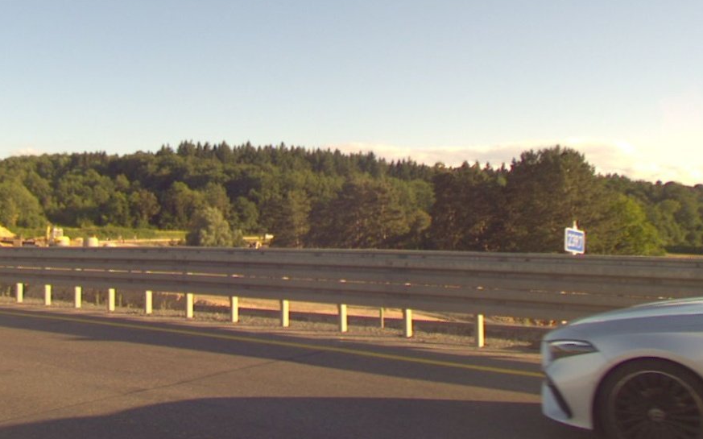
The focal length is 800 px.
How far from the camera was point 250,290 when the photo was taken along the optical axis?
11.9 meters

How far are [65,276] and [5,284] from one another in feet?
7.39

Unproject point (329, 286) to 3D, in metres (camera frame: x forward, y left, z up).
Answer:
(11.12, 0.32, -0.89)

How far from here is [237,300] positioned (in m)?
12.0

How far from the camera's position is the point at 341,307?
10998mm

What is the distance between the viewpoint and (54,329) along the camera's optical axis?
38.2ft

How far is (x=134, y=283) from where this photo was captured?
523 inches

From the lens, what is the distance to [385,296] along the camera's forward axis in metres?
10.6

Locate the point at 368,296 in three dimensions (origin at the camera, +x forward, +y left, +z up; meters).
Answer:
(10.78, -0.20, -0.99)

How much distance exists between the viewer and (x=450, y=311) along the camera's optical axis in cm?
1020

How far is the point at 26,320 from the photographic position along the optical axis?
1311 centimetres

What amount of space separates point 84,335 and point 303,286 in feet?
10.7

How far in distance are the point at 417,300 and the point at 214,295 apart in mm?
3462

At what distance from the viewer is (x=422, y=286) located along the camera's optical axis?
34.0 ft

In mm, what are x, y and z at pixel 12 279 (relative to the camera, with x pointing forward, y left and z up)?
(15411, 6795, -1179)
